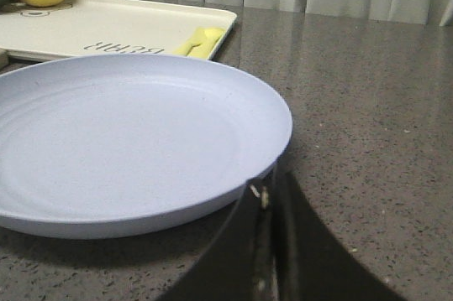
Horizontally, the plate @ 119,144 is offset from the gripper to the left.
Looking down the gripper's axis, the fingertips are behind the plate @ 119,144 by 0.17 metres.
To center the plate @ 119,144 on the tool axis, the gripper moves 0.11 metres left and 0.07 metres down.
